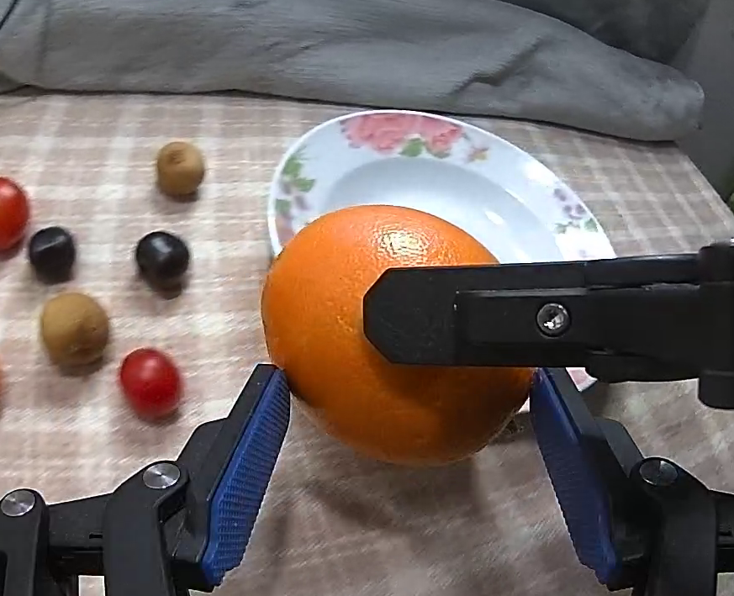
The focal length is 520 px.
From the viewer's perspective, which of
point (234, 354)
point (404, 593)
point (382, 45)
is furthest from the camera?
point (382, 45)

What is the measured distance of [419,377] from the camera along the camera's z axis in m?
0.108

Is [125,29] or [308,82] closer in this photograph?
[125,29]

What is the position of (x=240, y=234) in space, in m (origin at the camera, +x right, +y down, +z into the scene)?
(-0.060, -0.029, 0.239)

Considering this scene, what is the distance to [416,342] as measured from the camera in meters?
0.096

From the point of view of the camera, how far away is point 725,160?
1.958 feet

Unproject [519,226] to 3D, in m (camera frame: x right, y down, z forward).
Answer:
(0.084, -0.039, 0.276)

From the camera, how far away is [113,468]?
0.160m

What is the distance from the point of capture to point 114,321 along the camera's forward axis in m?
0.195

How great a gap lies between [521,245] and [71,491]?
242 mm

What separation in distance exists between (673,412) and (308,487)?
0.631ft

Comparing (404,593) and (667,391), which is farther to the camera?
(667,391)

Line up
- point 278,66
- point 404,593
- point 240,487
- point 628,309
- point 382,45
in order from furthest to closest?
point 382,45, point 278,66, point 404,593, point 240,487, point 628,309

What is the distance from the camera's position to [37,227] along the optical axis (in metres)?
0.206

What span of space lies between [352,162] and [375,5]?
0.427 feet

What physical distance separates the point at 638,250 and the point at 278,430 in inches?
11.75

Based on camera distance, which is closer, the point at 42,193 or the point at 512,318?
the point at 512,318

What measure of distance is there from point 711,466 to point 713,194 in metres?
0.310

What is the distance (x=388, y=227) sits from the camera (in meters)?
0.120

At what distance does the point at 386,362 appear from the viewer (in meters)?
0.108

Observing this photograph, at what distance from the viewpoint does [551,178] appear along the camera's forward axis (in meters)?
0.280

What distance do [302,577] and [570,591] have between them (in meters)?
0.104

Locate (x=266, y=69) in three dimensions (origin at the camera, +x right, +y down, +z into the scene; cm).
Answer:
(-6.4, -13.7, 28.8)
